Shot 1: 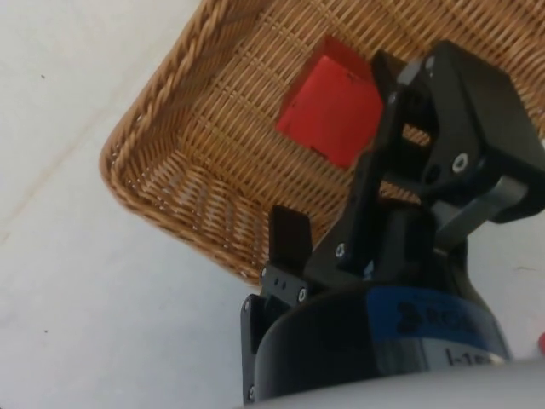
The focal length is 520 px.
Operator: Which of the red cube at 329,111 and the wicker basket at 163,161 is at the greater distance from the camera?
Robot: wicker basket
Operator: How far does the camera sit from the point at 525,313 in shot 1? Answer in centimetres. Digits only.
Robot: 43.7
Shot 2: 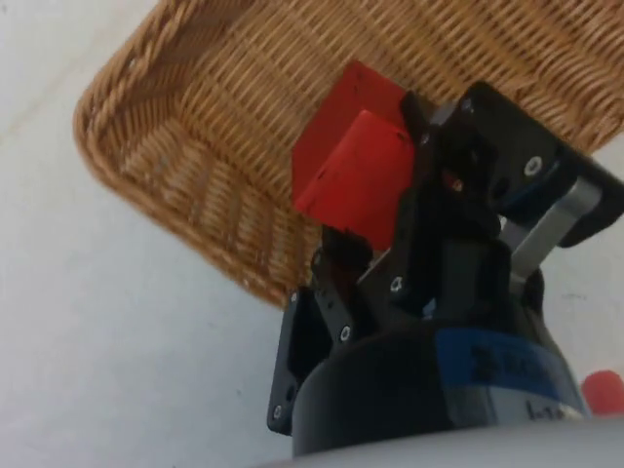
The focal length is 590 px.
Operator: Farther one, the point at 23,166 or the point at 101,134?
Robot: point at 23,166
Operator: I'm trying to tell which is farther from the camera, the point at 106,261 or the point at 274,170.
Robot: point at 106,261
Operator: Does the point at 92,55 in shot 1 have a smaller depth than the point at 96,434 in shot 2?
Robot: yes
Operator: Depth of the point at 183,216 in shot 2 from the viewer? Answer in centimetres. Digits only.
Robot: 31.7
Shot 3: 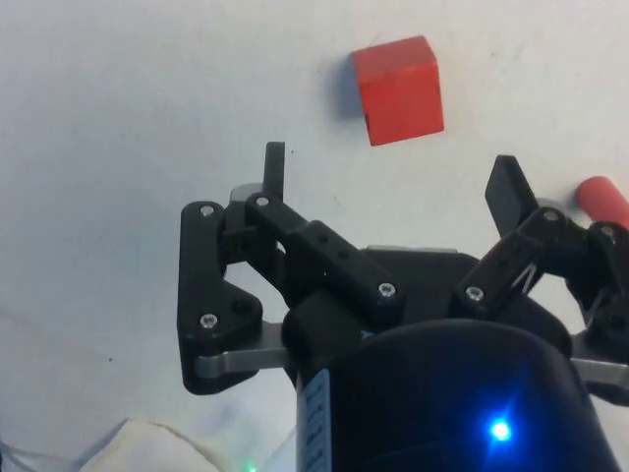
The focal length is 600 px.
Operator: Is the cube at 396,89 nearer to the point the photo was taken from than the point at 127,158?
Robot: yes
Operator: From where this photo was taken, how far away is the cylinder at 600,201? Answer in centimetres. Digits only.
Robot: 45.4
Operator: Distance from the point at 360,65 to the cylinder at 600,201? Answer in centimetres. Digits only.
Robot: 21.4
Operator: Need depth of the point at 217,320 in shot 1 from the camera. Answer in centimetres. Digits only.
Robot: 48.3
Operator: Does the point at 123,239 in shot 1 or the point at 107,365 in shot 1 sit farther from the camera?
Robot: point at 107,365 in shot 1
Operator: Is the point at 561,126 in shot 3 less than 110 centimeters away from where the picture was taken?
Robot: yes
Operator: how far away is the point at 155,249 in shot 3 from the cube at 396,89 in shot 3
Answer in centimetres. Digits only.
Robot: 24.7
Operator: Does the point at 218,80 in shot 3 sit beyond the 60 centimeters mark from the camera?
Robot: no
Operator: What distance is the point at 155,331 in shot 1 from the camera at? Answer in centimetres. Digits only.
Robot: 50.0
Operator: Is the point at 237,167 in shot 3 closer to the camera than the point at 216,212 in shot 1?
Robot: no
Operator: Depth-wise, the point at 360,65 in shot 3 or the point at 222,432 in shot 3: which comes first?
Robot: point at 360,65 in shot 3
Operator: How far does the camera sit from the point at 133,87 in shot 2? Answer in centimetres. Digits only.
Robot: 27.9
